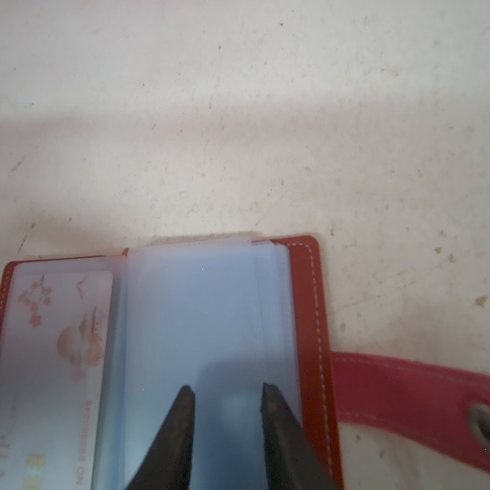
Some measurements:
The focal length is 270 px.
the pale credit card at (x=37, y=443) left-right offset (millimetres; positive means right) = -76
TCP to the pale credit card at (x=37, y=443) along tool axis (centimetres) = 0.6
